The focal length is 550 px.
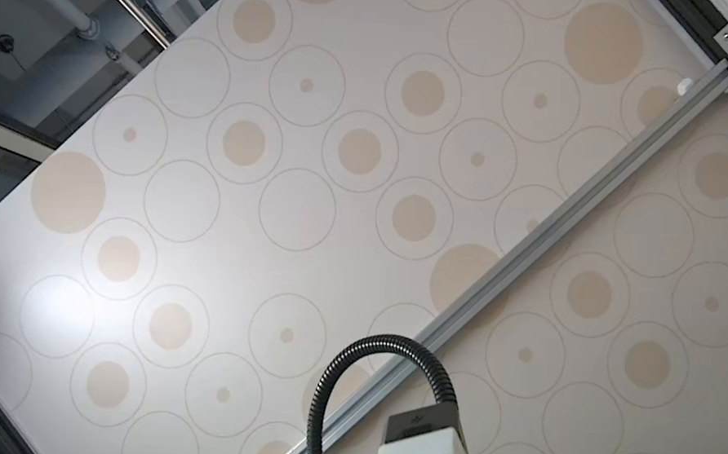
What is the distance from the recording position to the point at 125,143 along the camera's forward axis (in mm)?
780

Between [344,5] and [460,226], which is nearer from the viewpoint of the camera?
[460,226]

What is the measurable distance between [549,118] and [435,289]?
0.265m

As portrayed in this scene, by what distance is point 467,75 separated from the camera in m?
0.752

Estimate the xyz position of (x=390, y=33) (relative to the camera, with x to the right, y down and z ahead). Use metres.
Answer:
(0.040, -0.244, 0.769)

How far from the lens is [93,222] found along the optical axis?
0.770m

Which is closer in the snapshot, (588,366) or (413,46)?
(588,366)

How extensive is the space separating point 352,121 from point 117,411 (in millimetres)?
479

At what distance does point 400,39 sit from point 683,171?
412 millimetres

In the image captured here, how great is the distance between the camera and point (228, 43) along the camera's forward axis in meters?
0.786

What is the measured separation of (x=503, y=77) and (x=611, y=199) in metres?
0.210

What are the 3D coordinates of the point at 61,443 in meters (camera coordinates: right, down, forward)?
(-0.398, 0.273, 0.734)

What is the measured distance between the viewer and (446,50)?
75.9cm

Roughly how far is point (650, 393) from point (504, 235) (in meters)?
0.269

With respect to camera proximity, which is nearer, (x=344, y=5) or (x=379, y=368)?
(x=379, y=368)

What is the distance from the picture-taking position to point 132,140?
780 millimetres

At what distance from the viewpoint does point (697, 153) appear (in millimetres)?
706

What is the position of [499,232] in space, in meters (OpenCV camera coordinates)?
(0.184, 0.010, 0.720)

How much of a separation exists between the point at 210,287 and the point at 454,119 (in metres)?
0.390

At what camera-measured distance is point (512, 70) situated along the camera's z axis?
0.748 metres

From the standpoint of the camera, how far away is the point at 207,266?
0.748 m
